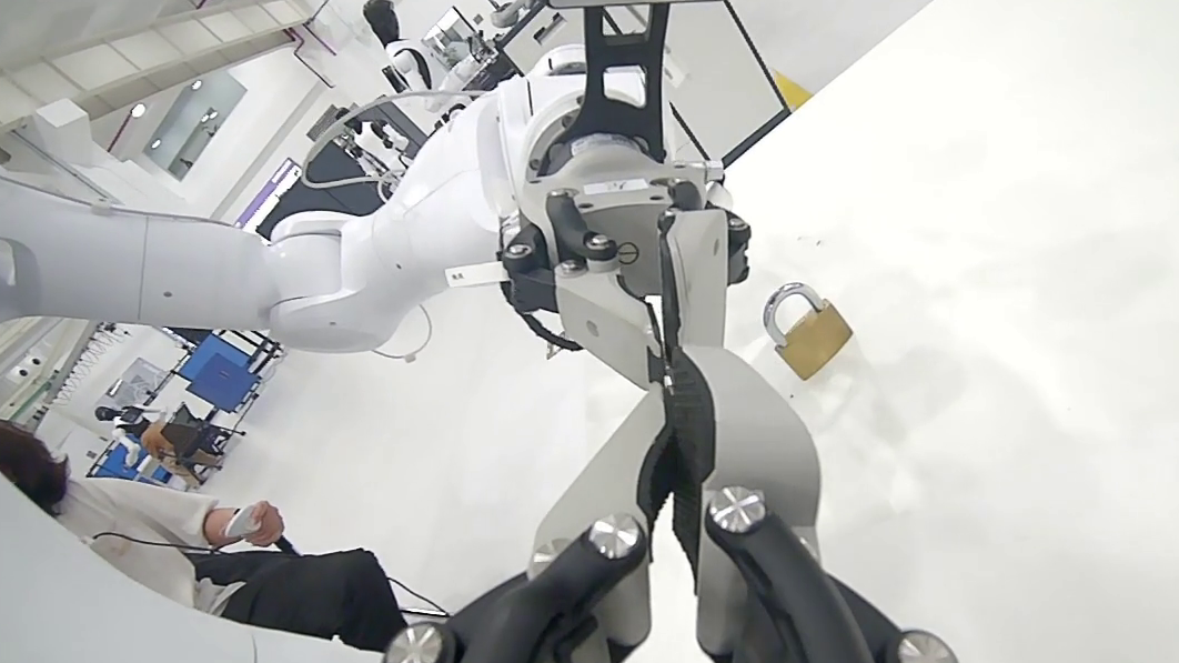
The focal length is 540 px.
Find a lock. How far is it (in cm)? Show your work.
Pixel: (812, 337)
Edge pixels: (776, 350), (827, 301)
Size in the image = sqrt((827 - 776)**2 + (350 - 301)**2) = 71 px
Physical size ~ 4.2 cm
Distance from the camera = focal length * physical size / size in the image = 540 * 4.2 / 71 = 31.9 cm
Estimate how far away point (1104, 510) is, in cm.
19.8
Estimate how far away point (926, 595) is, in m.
0.220
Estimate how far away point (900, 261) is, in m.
0.344
